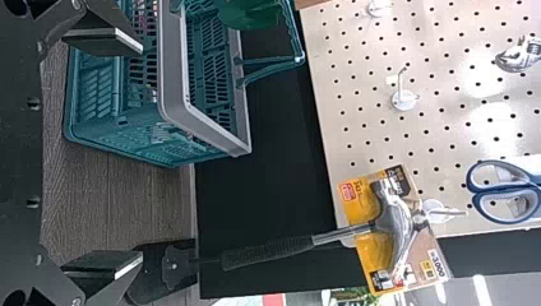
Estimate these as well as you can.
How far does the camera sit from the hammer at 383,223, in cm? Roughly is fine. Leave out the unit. 33
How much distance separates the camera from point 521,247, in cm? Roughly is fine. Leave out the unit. 39
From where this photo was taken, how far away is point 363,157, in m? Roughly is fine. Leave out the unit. 0.44
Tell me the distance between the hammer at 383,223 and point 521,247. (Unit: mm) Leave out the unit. 235
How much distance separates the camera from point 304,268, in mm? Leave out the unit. 464
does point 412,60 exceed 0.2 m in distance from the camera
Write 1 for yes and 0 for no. 1
